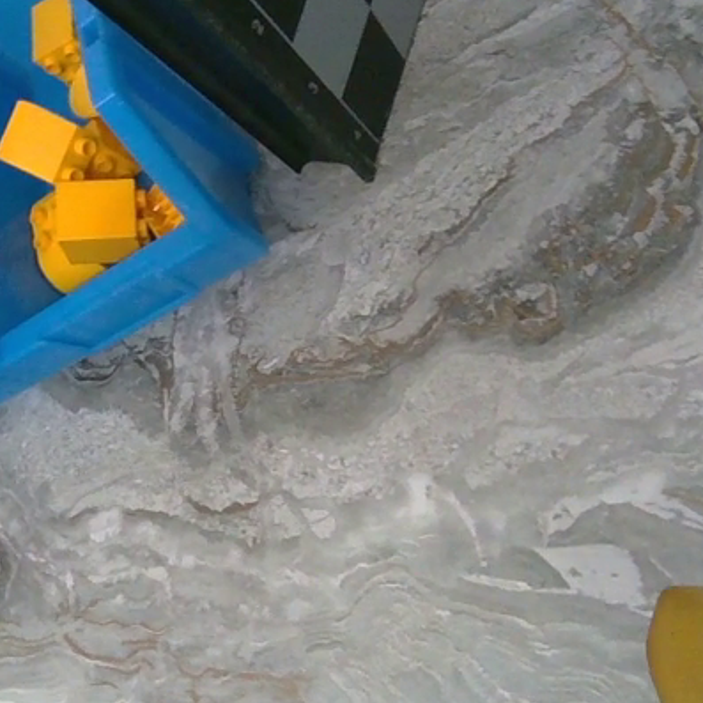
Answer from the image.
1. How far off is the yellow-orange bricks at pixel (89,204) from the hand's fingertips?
0.293 metres.
